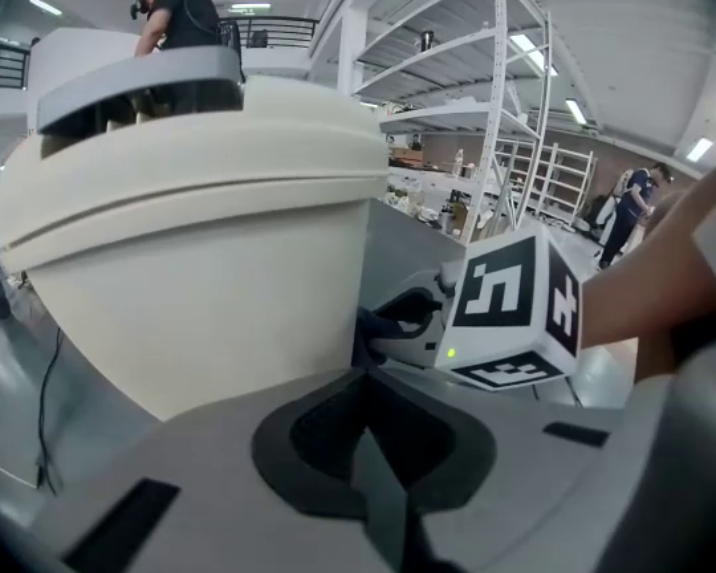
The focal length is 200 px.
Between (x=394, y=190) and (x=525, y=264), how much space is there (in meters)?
2.602

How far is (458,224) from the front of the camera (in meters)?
1.313

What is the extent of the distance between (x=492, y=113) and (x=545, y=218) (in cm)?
477.1

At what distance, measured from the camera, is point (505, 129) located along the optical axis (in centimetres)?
89.1

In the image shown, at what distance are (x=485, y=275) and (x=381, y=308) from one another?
137 millimetres

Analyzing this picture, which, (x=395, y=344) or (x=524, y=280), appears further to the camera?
(x=395, y=344)

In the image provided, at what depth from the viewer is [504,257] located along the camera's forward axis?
0.315 ft

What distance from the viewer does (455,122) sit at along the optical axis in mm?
1072

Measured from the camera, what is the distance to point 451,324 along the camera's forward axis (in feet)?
0.376

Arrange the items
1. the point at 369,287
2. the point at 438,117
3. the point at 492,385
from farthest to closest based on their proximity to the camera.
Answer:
the point at 438,117, the point at 369,287, the point at 492,385

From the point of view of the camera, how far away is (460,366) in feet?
0.320

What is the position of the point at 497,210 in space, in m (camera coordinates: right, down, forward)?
(0.670, -0.355, 0.792)

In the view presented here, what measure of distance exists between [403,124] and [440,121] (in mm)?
405

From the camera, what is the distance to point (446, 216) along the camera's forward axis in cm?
144.6

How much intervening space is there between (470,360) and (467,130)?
6.349ft

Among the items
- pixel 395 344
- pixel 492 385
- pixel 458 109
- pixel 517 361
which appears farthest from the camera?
pixel 458 109

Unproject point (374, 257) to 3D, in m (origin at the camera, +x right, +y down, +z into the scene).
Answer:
(0.070, -0.120, 0.836)

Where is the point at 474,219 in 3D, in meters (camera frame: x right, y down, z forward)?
(0.613, -0.346, 0.926)

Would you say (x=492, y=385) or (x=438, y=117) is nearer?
(x=492, y=385)

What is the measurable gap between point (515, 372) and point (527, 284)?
0.049 meters

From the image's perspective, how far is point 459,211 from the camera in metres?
1.271

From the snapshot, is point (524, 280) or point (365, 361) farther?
point (365, 361)

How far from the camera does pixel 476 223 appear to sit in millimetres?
1096
